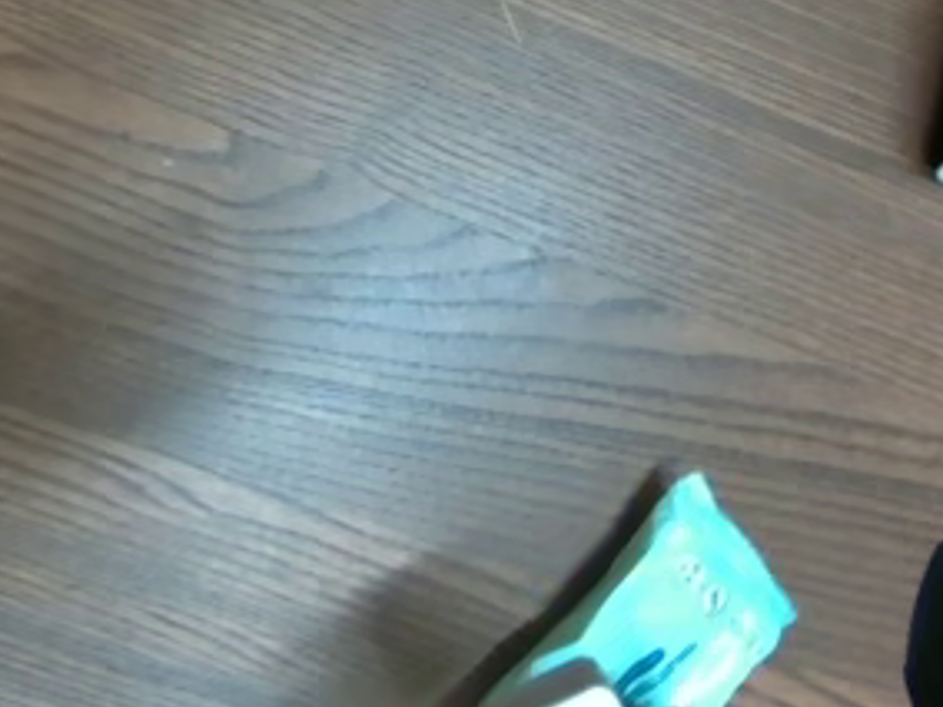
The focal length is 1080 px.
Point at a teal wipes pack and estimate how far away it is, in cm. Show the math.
Pixel: (685, 615)
Opposite edges: (602, 582), (732, 695)
Span in the image = sqrt((732 - 602)^2 + (695 - 582)^2) = 172 px
Physical span ≈ 6.4 cm
Distance from the camera = focal length * physical span / span in the image = 1080 * 6.4 / 172 = 40.2 cm
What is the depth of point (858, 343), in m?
0.449
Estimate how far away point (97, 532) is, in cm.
39.9
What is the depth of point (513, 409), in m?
0.425
